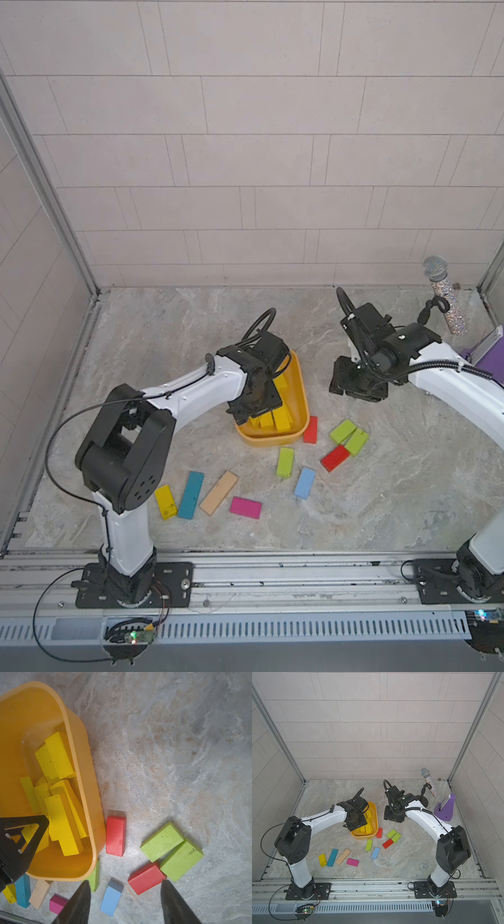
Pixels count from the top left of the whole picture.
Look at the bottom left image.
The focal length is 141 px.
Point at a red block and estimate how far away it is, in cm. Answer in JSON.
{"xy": [116, 833], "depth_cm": 22.9}
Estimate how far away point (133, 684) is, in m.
0.193
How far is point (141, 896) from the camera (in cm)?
25.7
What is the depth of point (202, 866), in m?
0.215
